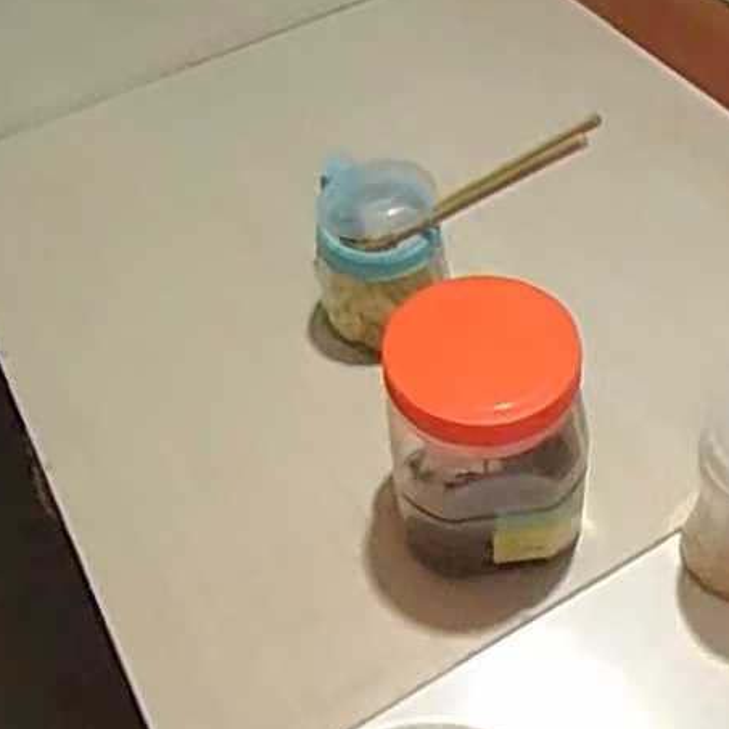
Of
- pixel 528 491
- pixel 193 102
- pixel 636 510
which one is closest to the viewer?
pixel 528 491

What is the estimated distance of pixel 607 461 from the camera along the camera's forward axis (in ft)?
2.00

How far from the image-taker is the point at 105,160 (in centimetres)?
83.3

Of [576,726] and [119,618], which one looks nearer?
[576,726]

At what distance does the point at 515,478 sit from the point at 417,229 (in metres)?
0.18

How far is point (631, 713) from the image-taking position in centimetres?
53.3

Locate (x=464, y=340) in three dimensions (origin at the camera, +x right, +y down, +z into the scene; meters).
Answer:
(0.049, -0.012, 0.505)

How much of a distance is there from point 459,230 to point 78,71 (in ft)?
2.17

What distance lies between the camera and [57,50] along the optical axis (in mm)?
1152

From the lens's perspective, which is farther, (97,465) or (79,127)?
(79,127)

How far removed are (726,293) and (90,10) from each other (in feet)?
2.77

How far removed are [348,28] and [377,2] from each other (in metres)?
0.06

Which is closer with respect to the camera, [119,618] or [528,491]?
[528,491]

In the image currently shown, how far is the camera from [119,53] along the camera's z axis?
47.38 inches

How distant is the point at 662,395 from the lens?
2.091 feet

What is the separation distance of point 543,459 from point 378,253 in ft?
0.62

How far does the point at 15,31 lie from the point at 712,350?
2.825ft

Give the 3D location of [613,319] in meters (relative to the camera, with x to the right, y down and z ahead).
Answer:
(0.160, -0.029, 0.664)

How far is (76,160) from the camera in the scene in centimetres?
83.8

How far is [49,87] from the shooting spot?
1.11m

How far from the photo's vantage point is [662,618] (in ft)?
1.83

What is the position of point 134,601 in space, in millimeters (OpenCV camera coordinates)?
(-130, 134, 604)

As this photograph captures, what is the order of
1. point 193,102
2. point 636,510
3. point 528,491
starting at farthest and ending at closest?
point 193,102 > point 636,510 > point 528,491
